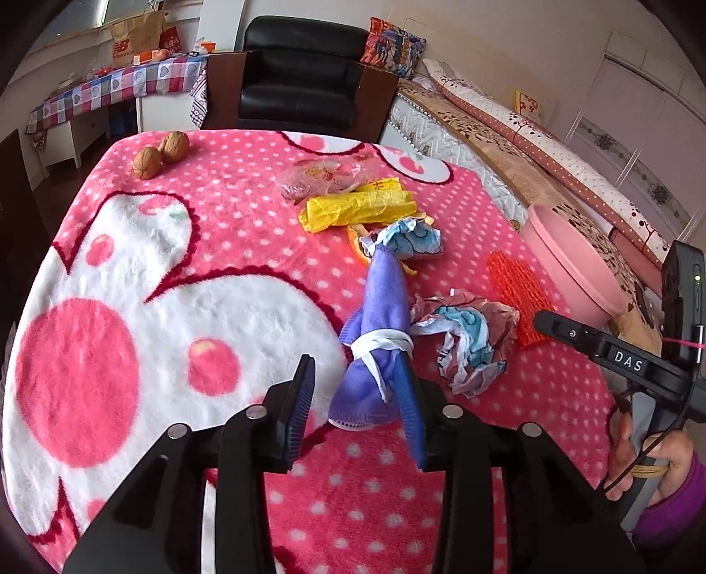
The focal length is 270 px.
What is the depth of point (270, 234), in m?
0.190
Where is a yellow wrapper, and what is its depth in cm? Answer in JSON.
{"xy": [322, 212], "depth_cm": 18.3}
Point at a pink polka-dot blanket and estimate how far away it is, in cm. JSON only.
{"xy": [182, 292], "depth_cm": 14.0}
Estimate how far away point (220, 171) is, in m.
0.222
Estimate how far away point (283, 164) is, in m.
0.253
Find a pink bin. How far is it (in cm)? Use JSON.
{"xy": [577, 270], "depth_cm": 23.5}
